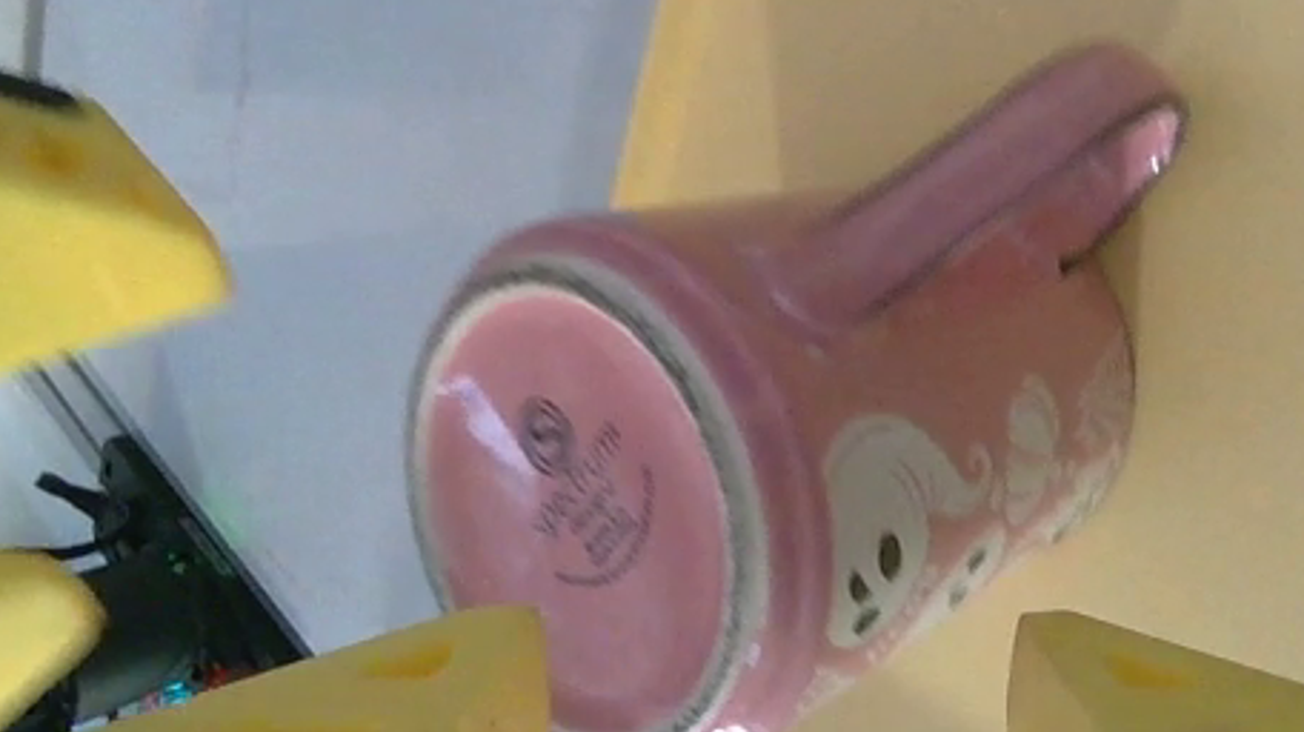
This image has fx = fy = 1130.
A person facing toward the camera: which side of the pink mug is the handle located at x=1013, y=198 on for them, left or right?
left
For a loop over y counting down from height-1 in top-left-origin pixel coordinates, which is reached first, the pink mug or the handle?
the pink mug
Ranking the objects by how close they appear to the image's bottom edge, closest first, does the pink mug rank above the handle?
yes
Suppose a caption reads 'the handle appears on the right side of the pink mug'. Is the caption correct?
yes
